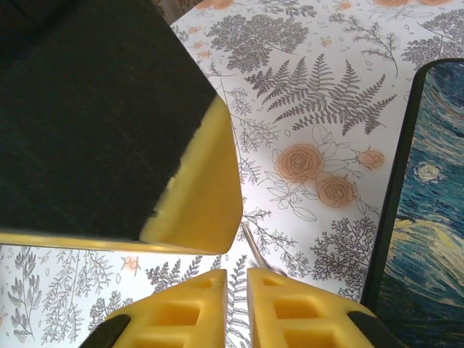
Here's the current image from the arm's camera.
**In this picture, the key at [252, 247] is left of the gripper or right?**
Right.

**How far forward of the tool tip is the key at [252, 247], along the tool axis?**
4.2 inches.

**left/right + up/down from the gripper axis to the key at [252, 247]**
Right: 0.6 inches, down: 3.0 inches.

